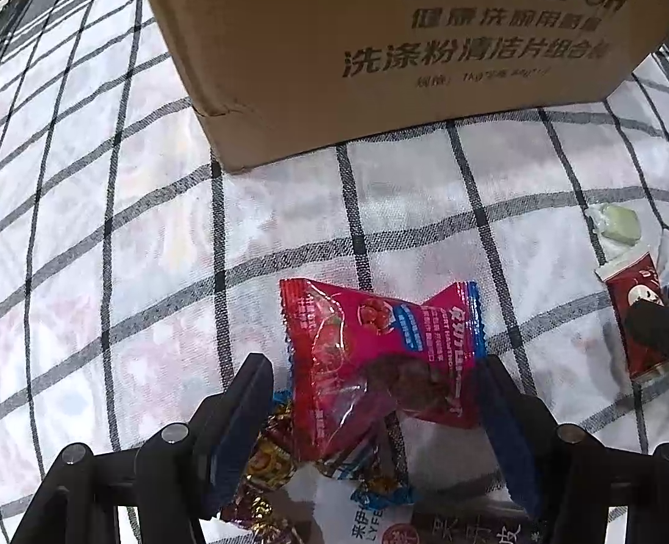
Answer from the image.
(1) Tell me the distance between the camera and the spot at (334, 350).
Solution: 4.4 inches
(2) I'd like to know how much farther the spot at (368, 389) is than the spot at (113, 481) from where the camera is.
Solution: 1.7 inches
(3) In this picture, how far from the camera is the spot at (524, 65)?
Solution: 5.1 inches
